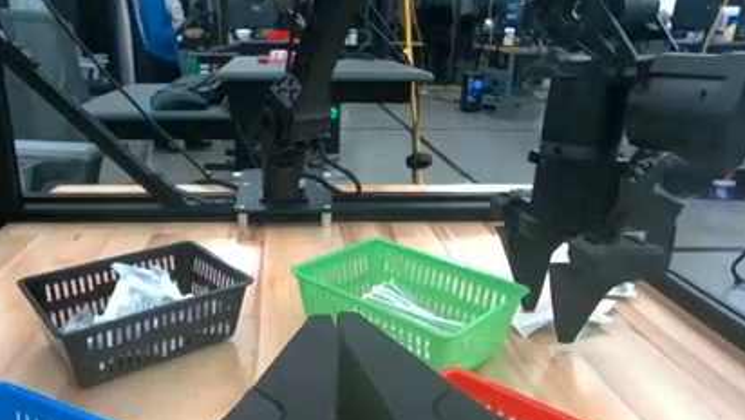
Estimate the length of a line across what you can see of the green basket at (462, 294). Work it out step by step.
Physical size ≈ 17.0 cm
Opposite edges: (298, 266), (505, 336)
Size in the image = sqrt((505 - 298)^2 + (336 - 266)^2) = 219 px
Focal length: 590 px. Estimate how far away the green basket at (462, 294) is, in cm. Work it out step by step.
Depth = focal length * physical size / size in the image = 590 * 17.0 / 219 = 45.8 cm
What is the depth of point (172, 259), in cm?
53.1
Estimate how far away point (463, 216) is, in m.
0.783
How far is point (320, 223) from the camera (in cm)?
76.8
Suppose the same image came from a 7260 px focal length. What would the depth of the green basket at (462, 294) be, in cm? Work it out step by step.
Depth = focal length * physical size / size in the image = 7260 * 17.0 / 219 = 563.6 cm
